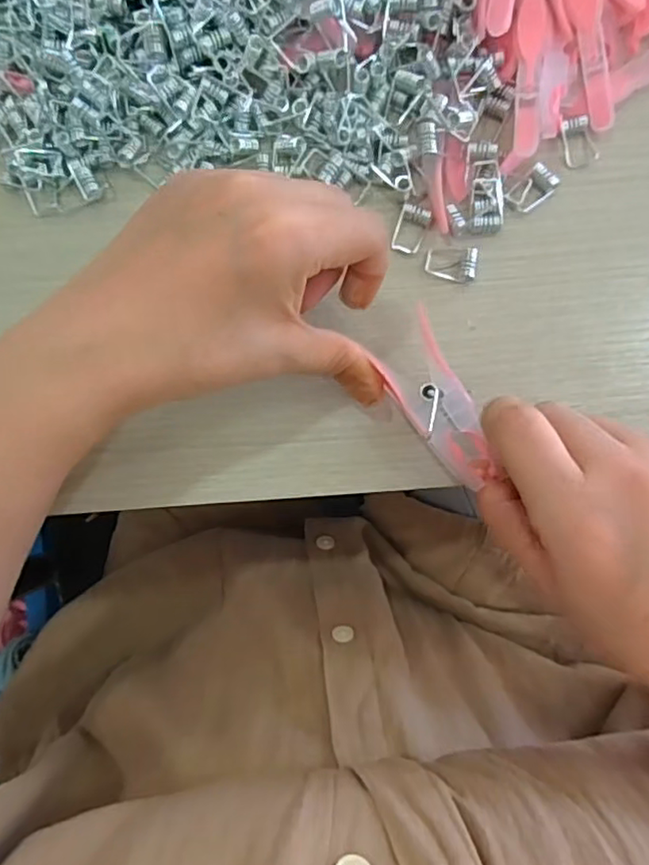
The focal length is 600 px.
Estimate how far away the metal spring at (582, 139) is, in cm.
27.9
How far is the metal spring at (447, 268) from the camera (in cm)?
27.3
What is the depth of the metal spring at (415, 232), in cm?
27.5
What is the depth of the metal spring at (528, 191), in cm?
27.6
